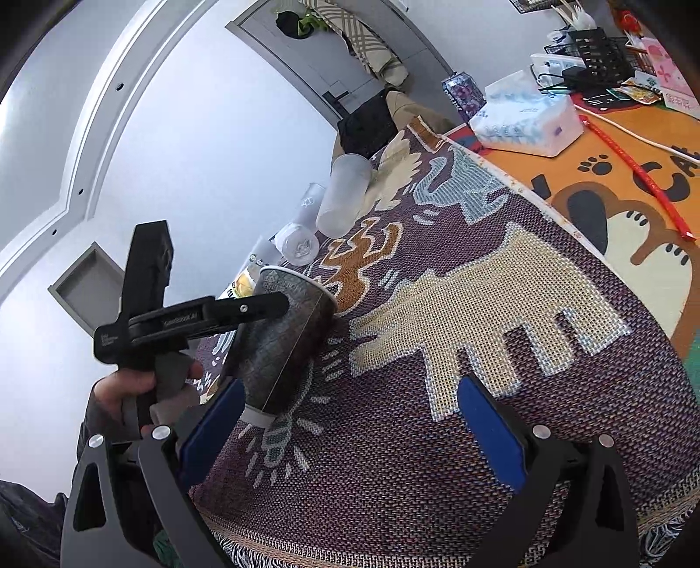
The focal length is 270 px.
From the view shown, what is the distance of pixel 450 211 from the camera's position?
10.42 inches

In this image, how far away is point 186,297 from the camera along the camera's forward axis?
2566 millimetres

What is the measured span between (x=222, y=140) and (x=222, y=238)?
0.853 metres

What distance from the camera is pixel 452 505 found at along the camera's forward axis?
0.096 meters

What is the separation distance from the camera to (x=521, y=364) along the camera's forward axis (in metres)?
0.122

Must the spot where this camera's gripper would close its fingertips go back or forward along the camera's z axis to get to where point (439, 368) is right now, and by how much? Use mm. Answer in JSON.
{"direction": "forward", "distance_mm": 31}

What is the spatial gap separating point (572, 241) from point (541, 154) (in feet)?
0.563

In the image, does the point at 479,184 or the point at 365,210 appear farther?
the point at 365,210

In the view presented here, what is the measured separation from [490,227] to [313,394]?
213 millimetres

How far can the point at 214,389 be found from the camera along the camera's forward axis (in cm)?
38.2

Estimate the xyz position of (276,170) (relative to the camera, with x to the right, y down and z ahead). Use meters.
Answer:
(-0.530, -0.932, 1.729)

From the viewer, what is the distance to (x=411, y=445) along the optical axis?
137 mm

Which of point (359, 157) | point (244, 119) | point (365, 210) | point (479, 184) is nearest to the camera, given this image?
point (479, 184)

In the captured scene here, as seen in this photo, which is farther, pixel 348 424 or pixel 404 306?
pixel 404 306

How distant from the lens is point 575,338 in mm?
103

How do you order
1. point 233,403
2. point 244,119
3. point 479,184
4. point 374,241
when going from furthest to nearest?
1. point 244,119
2. point 374,241
3. point 479,184
4. point 233,403

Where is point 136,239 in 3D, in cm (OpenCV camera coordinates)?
(-17.6, -5.0, 16.6)

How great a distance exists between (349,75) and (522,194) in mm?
1709

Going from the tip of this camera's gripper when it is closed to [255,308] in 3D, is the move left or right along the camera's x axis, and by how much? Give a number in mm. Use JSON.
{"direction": "left", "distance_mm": 71}

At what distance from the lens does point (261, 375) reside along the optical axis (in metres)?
0.210

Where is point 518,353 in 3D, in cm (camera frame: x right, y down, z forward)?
(9.4, 3.0, 12.7)

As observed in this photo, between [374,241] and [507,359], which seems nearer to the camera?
[507,359]

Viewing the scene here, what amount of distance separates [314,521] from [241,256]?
2.334 metres

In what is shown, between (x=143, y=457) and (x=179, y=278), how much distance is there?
2.914 metres

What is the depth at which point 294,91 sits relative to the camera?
4.408 feet

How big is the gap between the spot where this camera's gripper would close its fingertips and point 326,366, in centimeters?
11.6

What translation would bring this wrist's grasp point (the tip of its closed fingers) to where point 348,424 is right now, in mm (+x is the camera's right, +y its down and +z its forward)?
(-2, 53, 49)
